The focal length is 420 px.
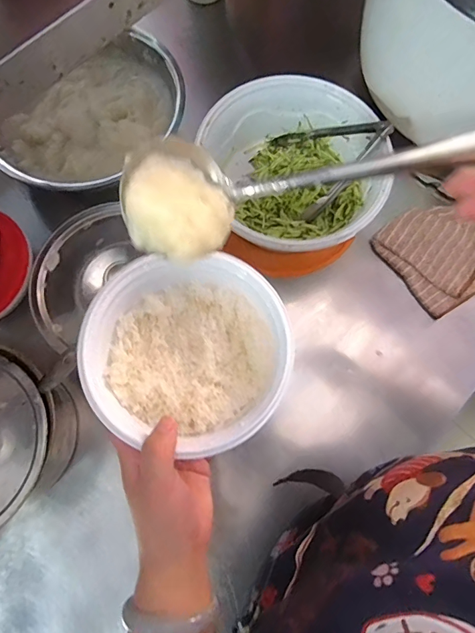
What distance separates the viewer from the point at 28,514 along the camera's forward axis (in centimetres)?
50.0

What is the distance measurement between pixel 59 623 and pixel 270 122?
689 millimetres

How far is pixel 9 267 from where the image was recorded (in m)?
0.529

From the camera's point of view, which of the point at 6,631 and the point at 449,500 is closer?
the point at 449,500

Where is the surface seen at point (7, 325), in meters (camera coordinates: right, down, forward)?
(-0.317, 0.012, 0.579)

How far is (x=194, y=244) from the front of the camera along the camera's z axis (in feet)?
0.825

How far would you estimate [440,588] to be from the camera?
206mm

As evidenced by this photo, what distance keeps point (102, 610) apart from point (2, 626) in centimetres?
11.3

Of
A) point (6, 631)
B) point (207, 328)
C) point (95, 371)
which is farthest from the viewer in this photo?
point (6, 631)

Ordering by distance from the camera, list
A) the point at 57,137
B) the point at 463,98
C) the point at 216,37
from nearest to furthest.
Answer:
the point at 463,98 → the point at 57,137 → the point at 216,37

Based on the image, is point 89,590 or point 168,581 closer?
point 168,581

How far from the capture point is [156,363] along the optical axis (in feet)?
1.161

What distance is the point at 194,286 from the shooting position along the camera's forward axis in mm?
381

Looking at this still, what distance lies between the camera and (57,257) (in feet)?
1.581

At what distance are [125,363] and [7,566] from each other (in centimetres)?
33.3

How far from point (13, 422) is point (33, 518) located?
0.147 meters

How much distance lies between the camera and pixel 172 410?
34.0 centimetres

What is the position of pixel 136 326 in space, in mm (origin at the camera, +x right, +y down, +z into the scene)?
(-88, 9, 368)

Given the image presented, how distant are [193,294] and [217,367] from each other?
0.072m

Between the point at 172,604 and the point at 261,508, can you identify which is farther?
the point at 261,508

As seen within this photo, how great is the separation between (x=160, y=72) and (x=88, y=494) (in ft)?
1.932

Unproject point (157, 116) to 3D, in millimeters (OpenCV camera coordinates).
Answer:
(-113, -283, 594)

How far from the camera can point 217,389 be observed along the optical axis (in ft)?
1.143
